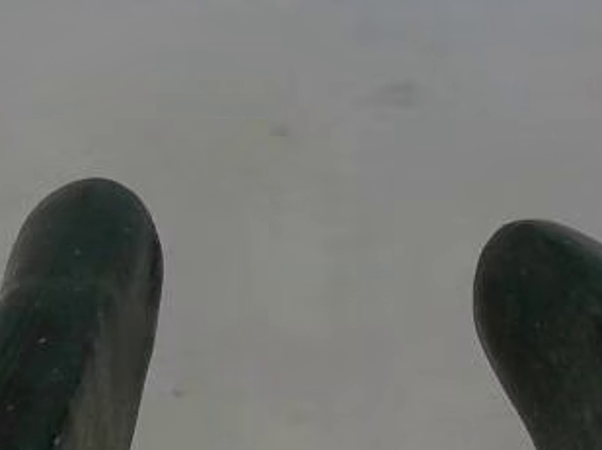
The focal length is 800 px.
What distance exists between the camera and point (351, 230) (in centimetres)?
58.2

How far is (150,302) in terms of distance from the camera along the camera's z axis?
0.100m

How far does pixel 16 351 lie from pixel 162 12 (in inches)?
17.68

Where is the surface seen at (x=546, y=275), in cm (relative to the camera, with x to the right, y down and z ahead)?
(2.8, 0.6, 9.2)

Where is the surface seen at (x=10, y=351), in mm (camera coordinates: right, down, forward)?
(-25, 11, 66)

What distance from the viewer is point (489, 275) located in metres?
0.108

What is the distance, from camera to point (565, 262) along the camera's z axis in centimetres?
9.5

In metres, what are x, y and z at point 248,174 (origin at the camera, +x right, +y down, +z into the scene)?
(-0.037, -0.036, 0.552)

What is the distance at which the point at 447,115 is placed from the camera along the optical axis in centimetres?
54.1

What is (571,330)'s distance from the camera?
0.276 feet

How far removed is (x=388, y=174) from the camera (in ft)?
1.840

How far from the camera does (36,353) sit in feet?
0.217

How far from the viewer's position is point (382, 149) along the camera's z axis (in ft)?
1.806
